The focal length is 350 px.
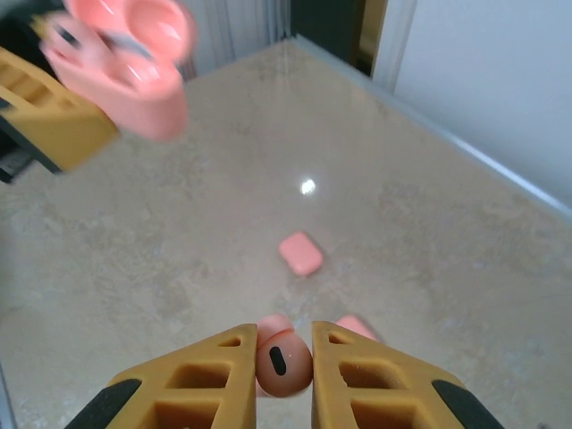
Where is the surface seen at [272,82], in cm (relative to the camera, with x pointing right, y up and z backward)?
(-2.4, 26.7, -72.5)

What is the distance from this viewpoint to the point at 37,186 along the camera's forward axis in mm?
576

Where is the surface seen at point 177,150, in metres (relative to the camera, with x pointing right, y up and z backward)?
(-0.186, 0.108, -0.615)

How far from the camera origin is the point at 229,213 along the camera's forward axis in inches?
20.99

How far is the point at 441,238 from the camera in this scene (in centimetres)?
49.5

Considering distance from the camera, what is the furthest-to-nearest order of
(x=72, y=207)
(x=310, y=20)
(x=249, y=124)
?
(x=310, y=20) > (x=249, y=124) > (x=72, y=207)

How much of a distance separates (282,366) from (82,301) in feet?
1.516

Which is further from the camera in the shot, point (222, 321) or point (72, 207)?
point (72, 207)

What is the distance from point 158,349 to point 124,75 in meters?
0.367

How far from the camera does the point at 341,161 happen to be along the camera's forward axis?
589mm

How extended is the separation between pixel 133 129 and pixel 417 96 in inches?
28.29

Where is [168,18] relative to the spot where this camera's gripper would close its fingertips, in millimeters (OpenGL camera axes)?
(-43, 104, -33)

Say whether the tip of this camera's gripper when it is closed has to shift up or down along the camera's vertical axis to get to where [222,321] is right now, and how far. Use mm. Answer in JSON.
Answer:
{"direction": "down", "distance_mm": 101}

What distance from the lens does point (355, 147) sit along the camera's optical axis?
607 mm

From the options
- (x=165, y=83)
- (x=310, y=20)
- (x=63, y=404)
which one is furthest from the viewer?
(x=310, y=20)

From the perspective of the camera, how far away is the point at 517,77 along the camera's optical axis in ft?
1.817

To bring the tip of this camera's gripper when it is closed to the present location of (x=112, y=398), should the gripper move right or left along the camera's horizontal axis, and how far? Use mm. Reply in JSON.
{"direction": "left", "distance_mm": 29}

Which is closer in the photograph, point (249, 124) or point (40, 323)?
point (40, 323)

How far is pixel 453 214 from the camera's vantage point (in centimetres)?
52.0

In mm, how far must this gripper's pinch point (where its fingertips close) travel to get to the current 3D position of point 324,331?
14

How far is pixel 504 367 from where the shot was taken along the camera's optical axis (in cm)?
39.4

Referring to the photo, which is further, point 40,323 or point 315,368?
point 40,323

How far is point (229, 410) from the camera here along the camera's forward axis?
5.5 centimetres

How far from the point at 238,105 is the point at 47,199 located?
367mm

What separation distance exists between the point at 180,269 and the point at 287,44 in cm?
59.1

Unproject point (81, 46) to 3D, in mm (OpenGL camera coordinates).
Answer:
(-76, 62, -130)

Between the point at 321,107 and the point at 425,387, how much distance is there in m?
0.654
